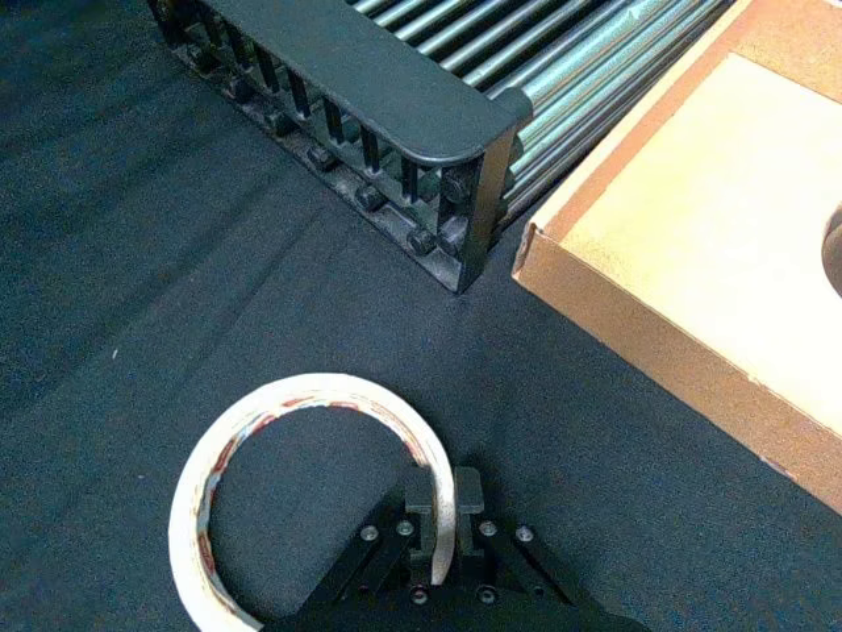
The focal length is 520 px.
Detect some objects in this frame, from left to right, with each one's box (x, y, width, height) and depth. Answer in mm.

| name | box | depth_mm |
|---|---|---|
| black metal rack | [149, 0, 383, 292] | 134 |
| cardboard box | [514, 0, 328, 512] | 225 |

